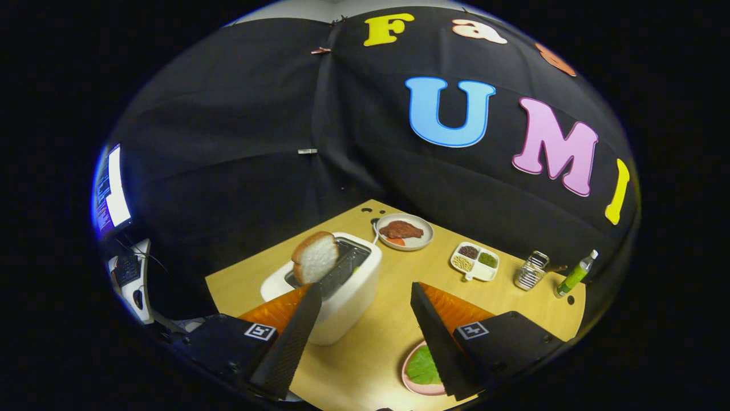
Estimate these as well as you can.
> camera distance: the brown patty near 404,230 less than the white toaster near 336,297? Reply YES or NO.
NO
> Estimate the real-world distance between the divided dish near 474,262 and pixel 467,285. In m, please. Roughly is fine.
Around 0.10 m, point to point.
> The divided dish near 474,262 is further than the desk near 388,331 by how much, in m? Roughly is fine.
0.18 m.
